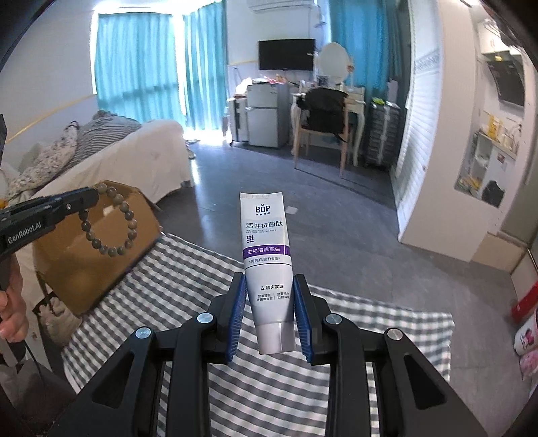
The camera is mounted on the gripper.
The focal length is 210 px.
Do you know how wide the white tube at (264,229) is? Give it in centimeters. I'd estimate 2.6 centimeters.
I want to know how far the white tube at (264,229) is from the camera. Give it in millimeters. Roughly 122 millimeters.
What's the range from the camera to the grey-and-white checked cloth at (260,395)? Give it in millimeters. I'd estimate 184 millimeters.
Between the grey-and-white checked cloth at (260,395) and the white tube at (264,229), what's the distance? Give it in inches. I'd say 8.1 inches.
